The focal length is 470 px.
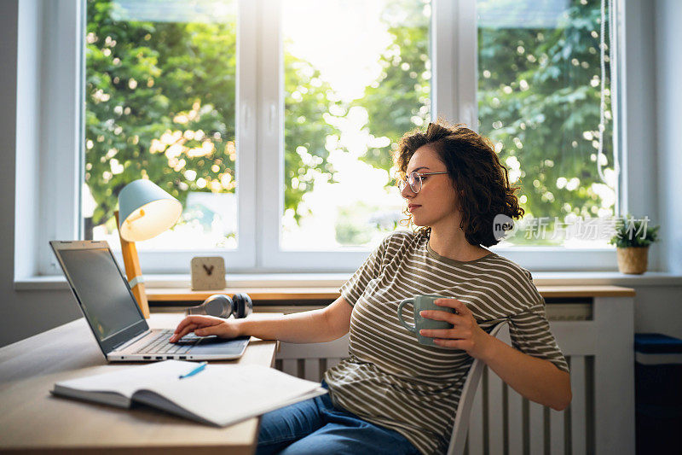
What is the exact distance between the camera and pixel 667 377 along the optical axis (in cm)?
173

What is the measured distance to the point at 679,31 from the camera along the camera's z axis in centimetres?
195

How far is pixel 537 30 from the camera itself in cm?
212

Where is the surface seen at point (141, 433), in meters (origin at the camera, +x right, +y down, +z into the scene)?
(-0.26, 0.27, 0.62)

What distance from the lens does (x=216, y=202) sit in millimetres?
2027

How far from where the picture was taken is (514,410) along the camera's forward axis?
1.78 meters

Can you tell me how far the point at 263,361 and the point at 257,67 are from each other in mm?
1416

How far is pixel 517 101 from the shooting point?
210cm

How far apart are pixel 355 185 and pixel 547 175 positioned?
86 centimetres

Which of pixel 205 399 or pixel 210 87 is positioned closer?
pixel 205 399

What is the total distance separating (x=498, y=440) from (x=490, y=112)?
1.35 m

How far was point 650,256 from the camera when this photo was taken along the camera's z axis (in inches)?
81.2

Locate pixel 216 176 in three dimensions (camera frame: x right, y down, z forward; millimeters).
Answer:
(-530, -219, 2025)

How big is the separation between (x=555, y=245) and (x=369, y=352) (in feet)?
4.25

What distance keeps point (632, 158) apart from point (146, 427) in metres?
2.19

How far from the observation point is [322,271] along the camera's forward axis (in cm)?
204

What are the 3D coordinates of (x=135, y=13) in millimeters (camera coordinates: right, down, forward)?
(-883, -917, 2031)

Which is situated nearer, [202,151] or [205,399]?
[205,399]

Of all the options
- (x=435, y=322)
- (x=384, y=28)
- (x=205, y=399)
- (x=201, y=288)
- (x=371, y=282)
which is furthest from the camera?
(x=384, y=28)

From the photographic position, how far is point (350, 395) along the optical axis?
1.12 meters

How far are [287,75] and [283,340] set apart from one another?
4.01 feet

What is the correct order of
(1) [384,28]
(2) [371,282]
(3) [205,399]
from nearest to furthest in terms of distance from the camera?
1. (3) [205,399]
2. (2) [371,282]
3. (1) [384,28]

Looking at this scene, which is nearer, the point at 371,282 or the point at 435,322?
the point at 435,322
